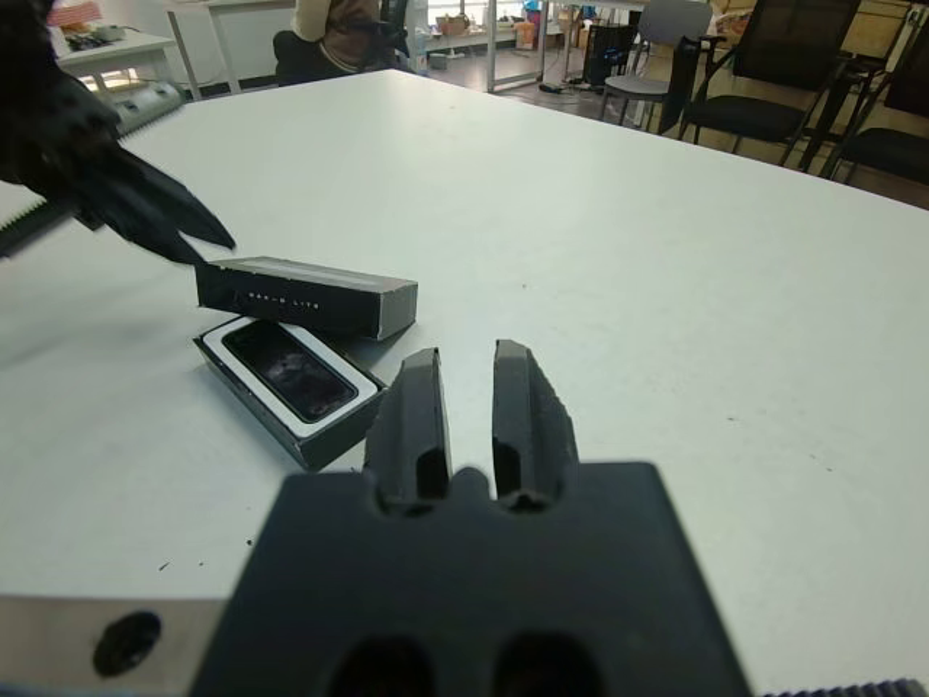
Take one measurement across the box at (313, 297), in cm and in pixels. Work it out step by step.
Real size ≈ 12.1 cm
Edge pixels: (196, 278), (414, 314)
Size in pixels = √((414 - 196)² + (314 - 278)²) = 221 px
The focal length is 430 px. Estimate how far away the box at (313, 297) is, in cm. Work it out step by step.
Distance from the camera = focal length × real size / size in pixels = 430 × 12.1 / 221 = 23.5 cm
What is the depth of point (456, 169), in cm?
46.5
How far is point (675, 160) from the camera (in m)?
0.48
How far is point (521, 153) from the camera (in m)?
0.50
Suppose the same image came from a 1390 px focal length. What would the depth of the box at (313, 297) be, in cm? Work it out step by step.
Distance from the camera = focal length × real size / size in pixels = 1390 × 12.1 / 221 = 76.1 cm
